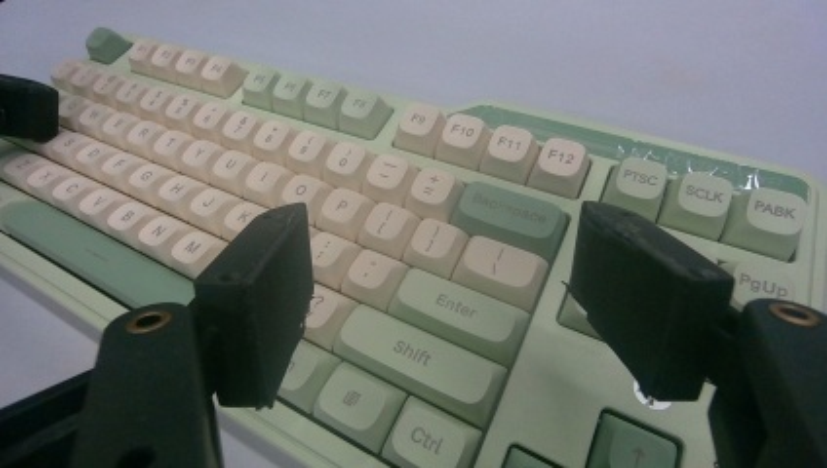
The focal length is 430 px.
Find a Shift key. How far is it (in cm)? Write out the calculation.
Position in the image: (451, 377)
Endpoints: (341, 329), (496, 399)
Size in pixels = √((496 - 341)² + (399 - 329)²) = 170 px
Real size ≈ 4.9 cm
Depth = focal length × real size / size in pixels = 430 × 4.9 / 170 = 12.4 cm
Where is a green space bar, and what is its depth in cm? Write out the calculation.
Position in the image: (114, 268)
Endpoints: (84, 278), (106, 237)
Size in pixels = √((106 - 84)² + (278 - 237)²) = 47 px
Real size ≈ 1.7 cm
Depth = focal length × real size / size in pixels = 430 × 1.7 / 47 = 15.6 cm
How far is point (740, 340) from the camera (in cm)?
6.4
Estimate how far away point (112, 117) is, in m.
0.205
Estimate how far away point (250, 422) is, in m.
0.126
